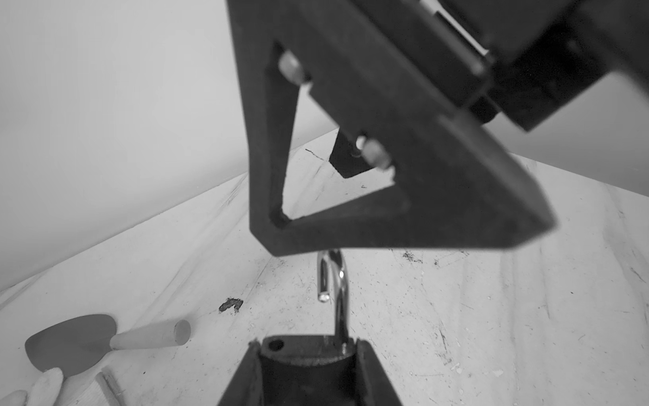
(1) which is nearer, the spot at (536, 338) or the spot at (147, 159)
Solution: the spot at (536, 338)
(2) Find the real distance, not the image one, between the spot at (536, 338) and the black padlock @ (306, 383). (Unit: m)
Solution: 0.320 meters
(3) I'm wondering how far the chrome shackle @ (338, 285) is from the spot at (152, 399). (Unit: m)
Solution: 0.306 meters
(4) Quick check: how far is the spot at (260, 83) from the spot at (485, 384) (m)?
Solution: 0.328 meters
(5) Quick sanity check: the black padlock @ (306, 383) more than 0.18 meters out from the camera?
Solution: no
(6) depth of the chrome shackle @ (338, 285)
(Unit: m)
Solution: 0.098 meters
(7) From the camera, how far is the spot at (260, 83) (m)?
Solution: 0.055 meters
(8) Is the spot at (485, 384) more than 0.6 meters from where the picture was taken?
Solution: no
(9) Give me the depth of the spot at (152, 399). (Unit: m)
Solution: 0.273 meters
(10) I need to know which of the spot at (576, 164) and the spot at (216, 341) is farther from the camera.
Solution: the spot at (576, 164)
